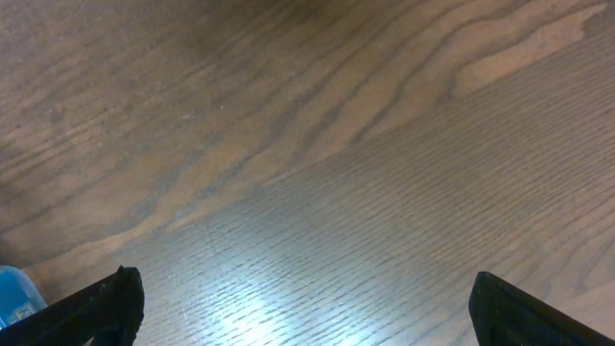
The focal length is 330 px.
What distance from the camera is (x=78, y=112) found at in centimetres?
21.7

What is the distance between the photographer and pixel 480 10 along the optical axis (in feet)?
0.742

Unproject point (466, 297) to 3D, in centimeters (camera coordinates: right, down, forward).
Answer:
(12.1, 9.4, 24.9)

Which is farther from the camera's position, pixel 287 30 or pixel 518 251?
pixel 518 251

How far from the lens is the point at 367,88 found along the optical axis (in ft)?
0.745

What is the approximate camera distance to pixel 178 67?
218 millimetres

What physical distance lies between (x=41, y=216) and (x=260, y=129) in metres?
0.162

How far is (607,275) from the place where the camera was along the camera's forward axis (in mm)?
254

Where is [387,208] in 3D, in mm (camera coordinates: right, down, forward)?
(57, 26, 237)

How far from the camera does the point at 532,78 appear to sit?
23.4 centimetres

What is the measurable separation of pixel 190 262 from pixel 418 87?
202mm

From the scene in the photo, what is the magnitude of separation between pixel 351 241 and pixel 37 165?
22.1cm

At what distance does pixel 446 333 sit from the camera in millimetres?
251

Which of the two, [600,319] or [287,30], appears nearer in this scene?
[287,30]

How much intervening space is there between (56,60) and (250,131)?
133 mm

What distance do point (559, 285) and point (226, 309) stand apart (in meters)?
0.253

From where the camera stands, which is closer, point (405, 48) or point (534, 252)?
point (405, 48)

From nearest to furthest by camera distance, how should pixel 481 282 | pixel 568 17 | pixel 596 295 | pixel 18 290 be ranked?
pixel 481 282, pixel 18 290, pixel 568 17, pixel 596 295

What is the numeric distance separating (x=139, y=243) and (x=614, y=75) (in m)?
0.358

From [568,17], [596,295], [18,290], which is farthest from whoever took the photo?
[596,295]

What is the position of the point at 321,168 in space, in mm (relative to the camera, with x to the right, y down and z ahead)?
(10, -3, 231)

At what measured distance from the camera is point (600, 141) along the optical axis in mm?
242

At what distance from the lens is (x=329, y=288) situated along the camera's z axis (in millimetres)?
241
